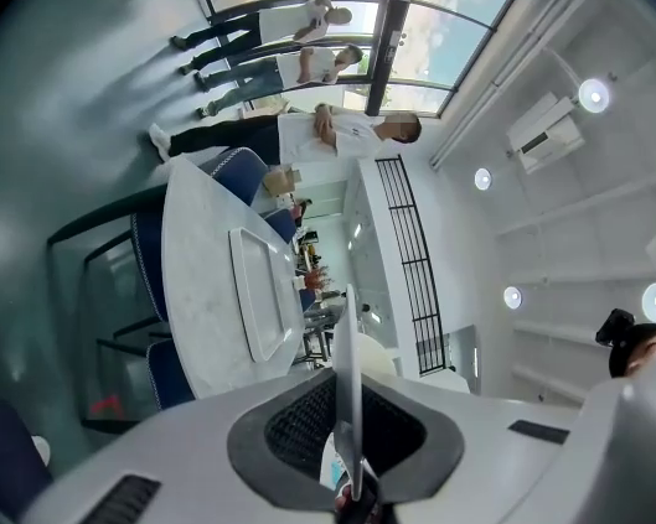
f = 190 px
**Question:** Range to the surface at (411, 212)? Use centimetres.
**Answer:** 457.1 centimetres

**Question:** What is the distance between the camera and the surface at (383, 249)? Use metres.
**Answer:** 4.493 metres

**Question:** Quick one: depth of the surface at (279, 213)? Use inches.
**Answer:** 41.4 inches

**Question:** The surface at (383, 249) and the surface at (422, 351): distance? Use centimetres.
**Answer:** 281.2 centimetres

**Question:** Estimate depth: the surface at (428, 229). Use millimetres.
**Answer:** 4481 millimetres

